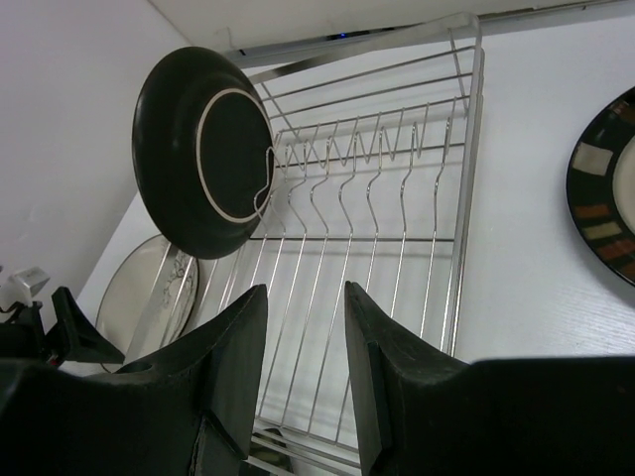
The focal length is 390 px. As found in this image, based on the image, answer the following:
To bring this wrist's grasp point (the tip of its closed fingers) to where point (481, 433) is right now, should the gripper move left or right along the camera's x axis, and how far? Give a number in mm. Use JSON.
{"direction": "right", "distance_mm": 18}

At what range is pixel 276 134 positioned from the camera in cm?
59.8

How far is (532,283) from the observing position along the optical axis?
327 mm

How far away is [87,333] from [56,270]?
29.7 centimetres

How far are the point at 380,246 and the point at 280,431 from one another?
0.690 ft

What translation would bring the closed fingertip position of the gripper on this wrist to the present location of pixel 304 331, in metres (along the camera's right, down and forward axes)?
(-0.011, 0.076, 0.263)

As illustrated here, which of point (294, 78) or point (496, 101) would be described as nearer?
point (496, 101)

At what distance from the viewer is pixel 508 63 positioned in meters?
0.435

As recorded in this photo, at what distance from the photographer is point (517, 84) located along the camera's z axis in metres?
0.416

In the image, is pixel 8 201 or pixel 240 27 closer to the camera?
pixel 8 201

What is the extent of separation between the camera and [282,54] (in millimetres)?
697

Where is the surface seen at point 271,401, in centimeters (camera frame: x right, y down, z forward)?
(-4.9, 16.5, 40.2)

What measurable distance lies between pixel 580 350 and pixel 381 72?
413 mm

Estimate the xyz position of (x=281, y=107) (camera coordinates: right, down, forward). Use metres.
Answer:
(-0.060, -0.211, 0.620)

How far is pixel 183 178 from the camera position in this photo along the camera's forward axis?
1.142ft

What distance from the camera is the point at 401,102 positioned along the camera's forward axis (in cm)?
49.3

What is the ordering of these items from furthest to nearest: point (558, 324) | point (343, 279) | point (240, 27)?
point (240, 27) > point (343, 279) > point (558, 324)

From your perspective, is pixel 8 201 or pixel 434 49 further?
pixel 8 201

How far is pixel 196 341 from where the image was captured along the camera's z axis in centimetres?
8.9

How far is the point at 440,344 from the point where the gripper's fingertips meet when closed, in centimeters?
23.4

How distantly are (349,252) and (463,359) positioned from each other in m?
0.163

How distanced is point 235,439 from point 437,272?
0.316 metres

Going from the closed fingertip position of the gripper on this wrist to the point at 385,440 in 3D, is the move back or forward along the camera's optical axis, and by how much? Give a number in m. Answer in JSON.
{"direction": "back", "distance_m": 0.091}

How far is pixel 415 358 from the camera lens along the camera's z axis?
7.6 centimetres

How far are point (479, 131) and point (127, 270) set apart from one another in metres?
0.556

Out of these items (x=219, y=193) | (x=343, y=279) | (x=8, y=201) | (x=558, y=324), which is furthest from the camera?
(x=8, y=201)

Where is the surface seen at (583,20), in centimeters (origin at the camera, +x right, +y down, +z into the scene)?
(28.3, -23.6, 41.5)
